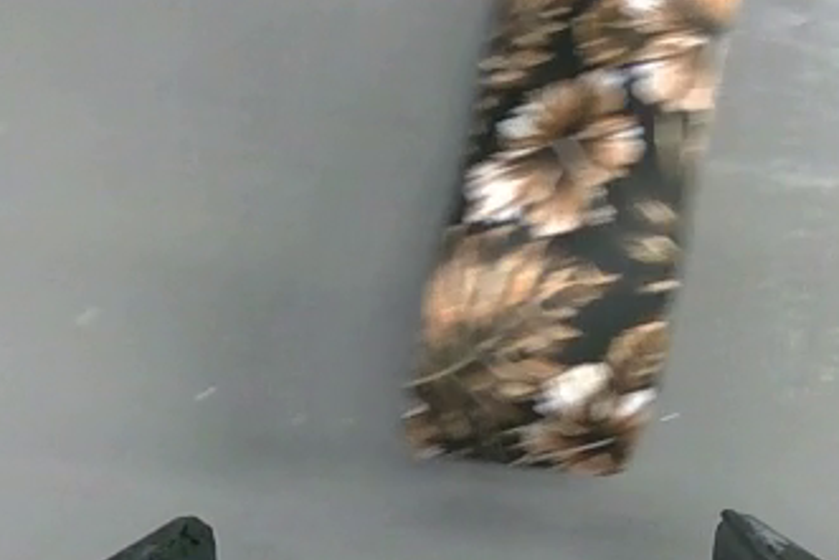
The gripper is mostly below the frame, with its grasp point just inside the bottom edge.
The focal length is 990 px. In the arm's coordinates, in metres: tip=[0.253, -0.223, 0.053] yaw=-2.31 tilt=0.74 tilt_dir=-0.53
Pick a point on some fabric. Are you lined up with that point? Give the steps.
Fabric: at (551, 287)
Going straight down, the gripper lands at: (501, 486)
Gap right in the image ≈ 0.015 m
Gap up in the image ≈ 0.038 m
Image right, in the arm's axes = (cos(yaw), sin(yaw)) = (cos(-2.31), sin(-2.31)) = (-0.674, -0.739)
Image up, in the arm's axes = (-sin(yaw), cos(yaw)) = (0.739, -0.674)
Move = gap right × image right + gap up × image up = 0.015 × (-0.674, -0.739) + 0.038 × (0.739, -0.674) = (0.018, -0.037) m
Goal = tip + move = (0.253, -0.223) + (0.018, -0.037) = (0.271, -0.260) m
Length of the move = √(0.018² + (-0.037)²) = 0.041 m
Lined up (within 0.02 m)? 0.041 ≥ 0.02, so no
